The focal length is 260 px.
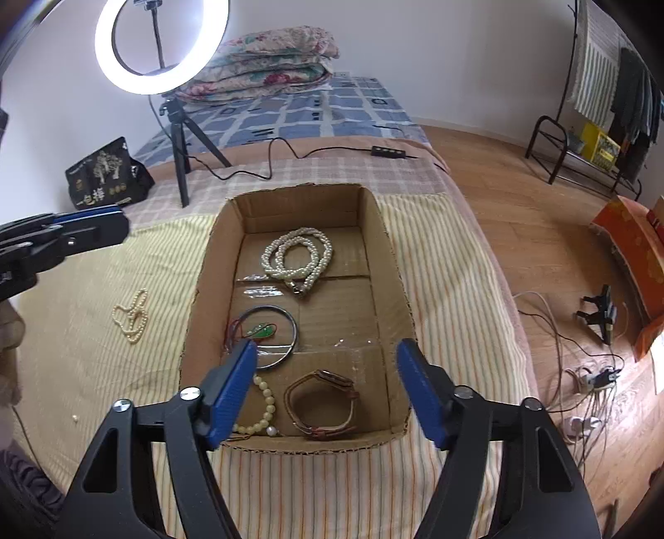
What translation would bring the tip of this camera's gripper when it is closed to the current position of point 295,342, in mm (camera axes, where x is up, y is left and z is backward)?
(-25, 30, -99)

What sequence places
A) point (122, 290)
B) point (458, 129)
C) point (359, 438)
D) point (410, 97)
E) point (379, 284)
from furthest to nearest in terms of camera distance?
point (458, 129), point (410, 97), point (122, 290), point (379, 284), point (359, 438)

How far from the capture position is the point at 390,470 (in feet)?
0.526

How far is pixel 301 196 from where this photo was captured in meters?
0.288

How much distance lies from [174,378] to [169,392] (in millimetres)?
16

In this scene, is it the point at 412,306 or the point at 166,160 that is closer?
the point at 412,306

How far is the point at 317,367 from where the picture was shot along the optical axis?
0.216 m

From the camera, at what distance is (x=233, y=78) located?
0.787 metres

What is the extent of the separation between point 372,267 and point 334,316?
0.214 feet

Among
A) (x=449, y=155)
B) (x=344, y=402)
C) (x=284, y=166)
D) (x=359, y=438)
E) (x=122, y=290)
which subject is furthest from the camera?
(x=449, y=155)

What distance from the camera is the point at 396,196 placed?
358 mm

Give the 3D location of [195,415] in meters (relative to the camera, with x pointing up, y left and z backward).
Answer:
(-0.045, 0.042, -0.065)

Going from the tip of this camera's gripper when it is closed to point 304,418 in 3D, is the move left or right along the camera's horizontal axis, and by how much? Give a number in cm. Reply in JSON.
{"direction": "left", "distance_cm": 1.9}

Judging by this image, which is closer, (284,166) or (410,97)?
(284,166)

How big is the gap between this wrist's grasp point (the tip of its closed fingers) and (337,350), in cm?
10.1

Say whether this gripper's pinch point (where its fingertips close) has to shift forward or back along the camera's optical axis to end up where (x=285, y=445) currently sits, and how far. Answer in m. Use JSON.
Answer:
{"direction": "forward", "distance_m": 0.019}

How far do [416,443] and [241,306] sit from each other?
0.217 metres

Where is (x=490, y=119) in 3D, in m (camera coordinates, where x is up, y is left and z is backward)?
(1.067, -1.120, -1.233)

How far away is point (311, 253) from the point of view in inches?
11.48

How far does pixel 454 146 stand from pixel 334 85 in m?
0.751

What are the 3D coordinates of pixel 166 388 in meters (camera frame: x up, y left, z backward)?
(-0.116, 0.165, -0.208)

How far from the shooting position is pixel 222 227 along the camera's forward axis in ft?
0.854

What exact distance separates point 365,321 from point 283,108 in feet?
2.657

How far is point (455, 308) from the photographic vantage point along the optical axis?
247mm

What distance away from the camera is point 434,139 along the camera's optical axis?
1.234 meters

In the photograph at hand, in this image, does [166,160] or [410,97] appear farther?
[410,97]

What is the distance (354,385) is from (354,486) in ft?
0.301
